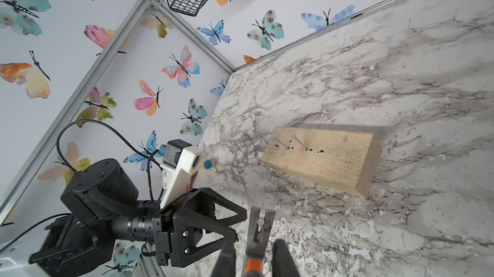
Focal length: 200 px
Q1. The wooden block width in centimeters?
A1. 8.4 centimetres

Q2. what length is the wooden block
Give it in centimeters.
A2. 18.9 centimetres

